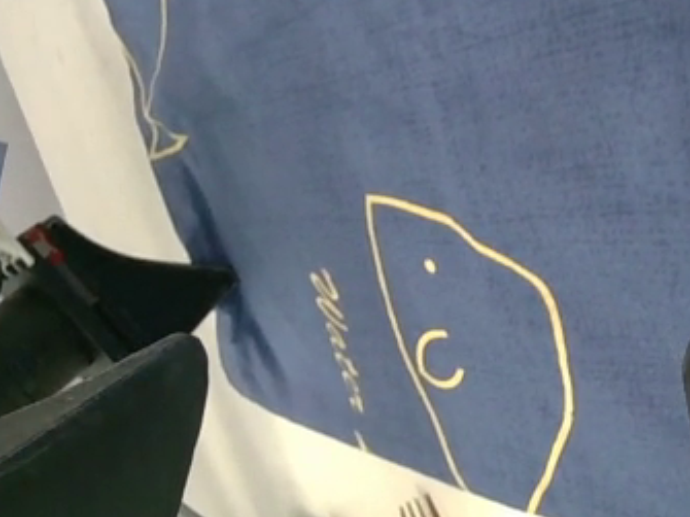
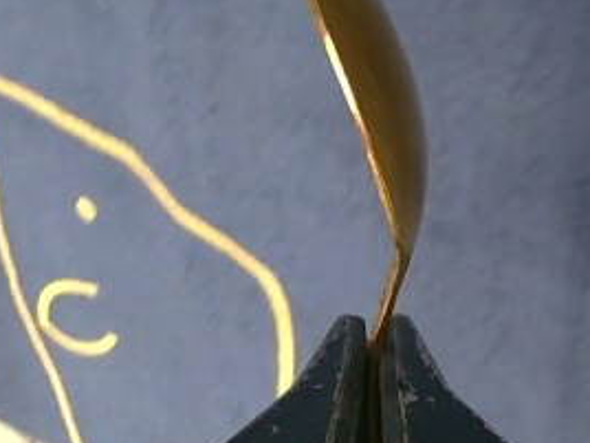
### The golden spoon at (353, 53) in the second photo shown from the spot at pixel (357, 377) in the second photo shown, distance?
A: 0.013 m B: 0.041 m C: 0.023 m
B

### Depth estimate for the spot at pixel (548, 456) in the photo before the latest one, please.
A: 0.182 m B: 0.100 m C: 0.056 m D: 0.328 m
D

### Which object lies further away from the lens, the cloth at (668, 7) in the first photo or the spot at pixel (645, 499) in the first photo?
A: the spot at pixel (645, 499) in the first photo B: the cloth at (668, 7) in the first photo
A

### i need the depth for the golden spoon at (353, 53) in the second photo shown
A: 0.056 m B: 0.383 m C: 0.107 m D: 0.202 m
C

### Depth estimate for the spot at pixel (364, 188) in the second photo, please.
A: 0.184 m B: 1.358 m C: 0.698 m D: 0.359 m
A

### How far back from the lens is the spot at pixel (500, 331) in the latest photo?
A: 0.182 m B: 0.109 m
A

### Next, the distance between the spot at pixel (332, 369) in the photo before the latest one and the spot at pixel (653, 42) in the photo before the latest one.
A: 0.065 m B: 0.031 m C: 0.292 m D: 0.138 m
C

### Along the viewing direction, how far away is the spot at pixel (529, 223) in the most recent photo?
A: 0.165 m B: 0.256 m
A

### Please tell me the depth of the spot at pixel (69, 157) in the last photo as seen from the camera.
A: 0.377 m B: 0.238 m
B

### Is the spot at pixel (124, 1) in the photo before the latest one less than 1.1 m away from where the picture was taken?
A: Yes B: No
A

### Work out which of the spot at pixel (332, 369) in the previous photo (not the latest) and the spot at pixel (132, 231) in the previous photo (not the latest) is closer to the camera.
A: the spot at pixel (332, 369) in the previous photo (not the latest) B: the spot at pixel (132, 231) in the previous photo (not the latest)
A

